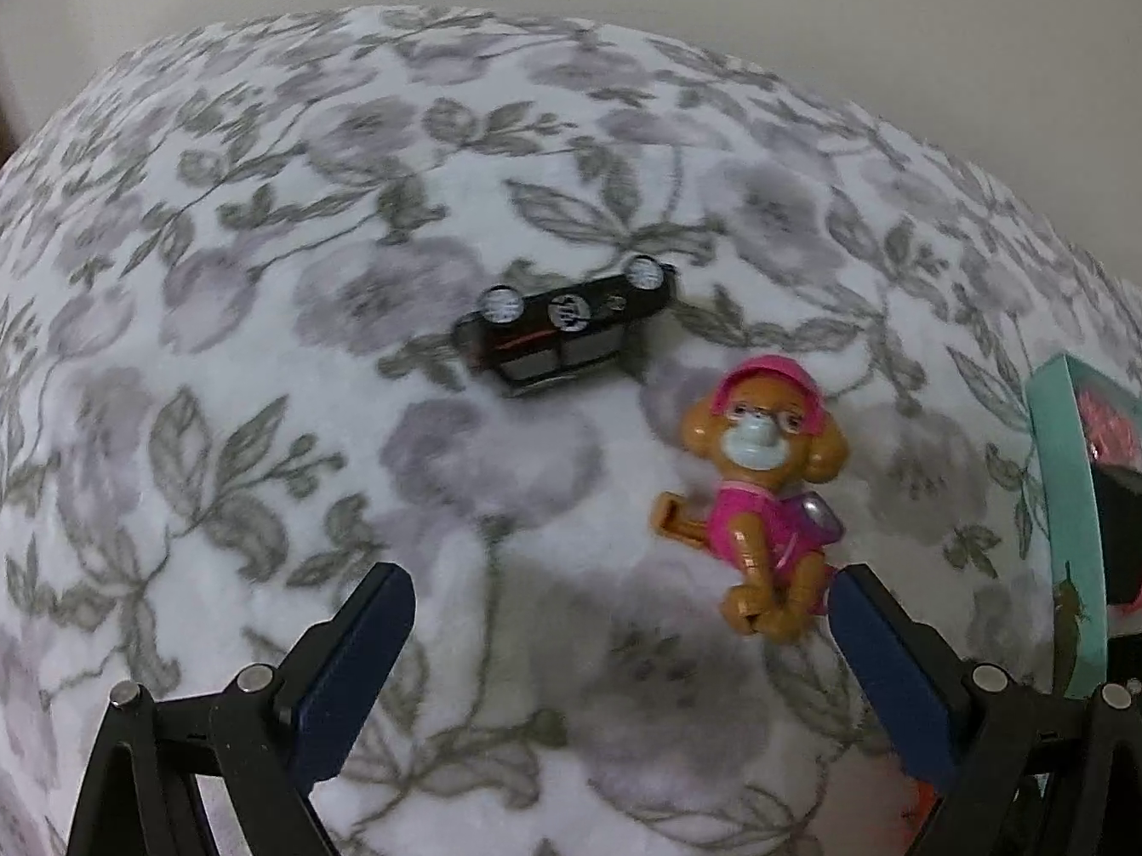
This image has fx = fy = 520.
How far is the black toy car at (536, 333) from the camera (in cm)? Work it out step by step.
Physical size ≈ 6.5 cm
Endpoints: (458, 351), (672, 304)
Size in the image = √((672 − 458)² + (351 − 304)²) = 219 px
Depth = focal length × physical size / size in the image = 520 × 6.5 / 219 = 15.4 cm
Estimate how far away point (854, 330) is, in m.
0.200
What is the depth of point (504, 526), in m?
0.143
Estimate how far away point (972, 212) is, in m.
0.277
